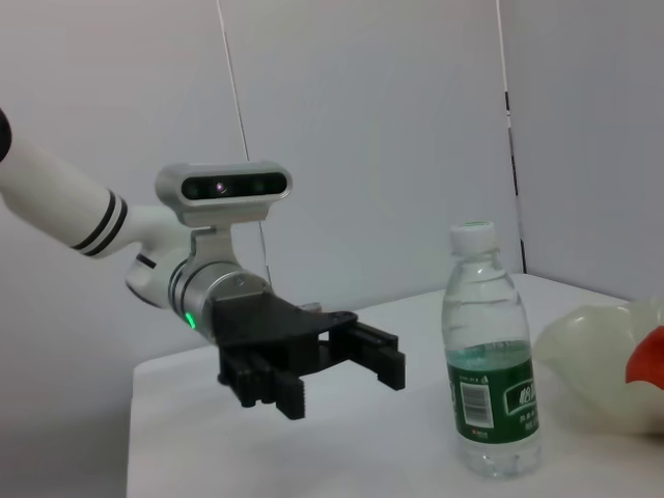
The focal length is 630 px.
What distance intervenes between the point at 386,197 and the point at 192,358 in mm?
361

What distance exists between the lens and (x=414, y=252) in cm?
96.3

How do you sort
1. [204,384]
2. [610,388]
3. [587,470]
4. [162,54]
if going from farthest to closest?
1. [162,54]
2. [204,384]
3. [610,388]
4. [587,470]

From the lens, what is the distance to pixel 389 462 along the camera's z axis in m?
0.490

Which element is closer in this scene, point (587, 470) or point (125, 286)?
point (587, 470)

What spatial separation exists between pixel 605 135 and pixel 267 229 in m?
0.459

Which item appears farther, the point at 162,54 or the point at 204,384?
the point at 162,54

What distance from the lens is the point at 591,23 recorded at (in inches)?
29.71

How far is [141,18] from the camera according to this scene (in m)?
0.809

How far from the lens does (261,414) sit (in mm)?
619

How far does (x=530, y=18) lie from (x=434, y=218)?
308 millimetres

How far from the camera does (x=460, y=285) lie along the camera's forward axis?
1.428 feet

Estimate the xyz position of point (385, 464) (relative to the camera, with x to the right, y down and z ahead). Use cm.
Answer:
(3.6, 16.6, 49.0)

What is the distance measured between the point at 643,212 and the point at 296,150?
1.484ft

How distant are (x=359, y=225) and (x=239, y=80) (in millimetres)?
267

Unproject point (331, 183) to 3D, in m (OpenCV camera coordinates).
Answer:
(-0.011, -0.098, 0.911)

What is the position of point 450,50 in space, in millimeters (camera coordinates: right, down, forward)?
(163, -293, 924)

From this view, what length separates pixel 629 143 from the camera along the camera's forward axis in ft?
2.407

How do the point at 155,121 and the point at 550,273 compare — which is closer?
the point at 155,121

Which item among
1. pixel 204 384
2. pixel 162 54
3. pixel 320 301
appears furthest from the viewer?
pixel 320 301

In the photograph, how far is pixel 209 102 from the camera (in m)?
0.847

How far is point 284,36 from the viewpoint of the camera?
86.1 cm

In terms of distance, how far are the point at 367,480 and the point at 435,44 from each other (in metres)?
0.659
